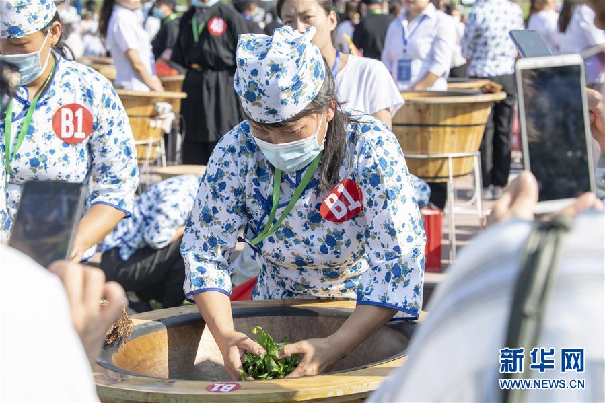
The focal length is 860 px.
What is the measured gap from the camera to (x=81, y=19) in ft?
68.5

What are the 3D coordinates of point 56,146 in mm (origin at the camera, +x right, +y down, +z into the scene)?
(-819, -184, 2865)

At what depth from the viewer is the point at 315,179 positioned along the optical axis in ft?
8.13

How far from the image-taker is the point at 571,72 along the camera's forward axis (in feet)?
4.66

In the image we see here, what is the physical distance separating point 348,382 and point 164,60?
10.2m

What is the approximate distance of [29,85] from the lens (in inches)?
112

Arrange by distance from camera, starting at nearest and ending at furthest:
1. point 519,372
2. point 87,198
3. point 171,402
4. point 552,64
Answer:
point 519,372 < point 552,64 < point 171,402 < point 87,198

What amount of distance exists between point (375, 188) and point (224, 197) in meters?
0.45

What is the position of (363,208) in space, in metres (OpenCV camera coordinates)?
(0.17, 0.02, 2.42)

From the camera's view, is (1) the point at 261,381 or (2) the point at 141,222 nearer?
(1) the point at 261,381

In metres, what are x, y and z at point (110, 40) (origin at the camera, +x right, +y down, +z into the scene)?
(-1.64, -1.37, 7.33)

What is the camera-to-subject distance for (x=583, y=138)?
4.56ft

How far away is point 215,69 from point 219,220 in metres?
4.64

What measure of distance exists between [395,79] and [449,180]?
168 cm

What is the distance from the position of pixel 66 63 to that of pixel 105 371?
4.31ft

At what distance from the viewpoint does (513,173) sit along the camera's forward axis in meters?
9.36

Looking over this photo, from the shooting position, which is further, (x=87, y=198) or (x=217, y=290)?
(x=87, y=198)

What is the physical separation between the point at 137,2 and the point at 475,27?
3.06 metres

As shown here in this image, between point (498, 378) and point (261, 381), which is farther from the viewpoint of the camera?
point (261, 381)

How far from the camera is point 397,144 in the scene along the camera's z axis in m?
2.46

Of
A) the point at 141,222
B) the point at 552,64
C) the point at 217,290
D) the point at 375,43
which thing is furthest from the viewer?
the point at 375,43

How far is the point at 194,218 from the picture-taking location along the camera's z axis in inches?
100

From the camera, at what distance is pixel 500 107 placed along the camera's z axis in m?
7.91
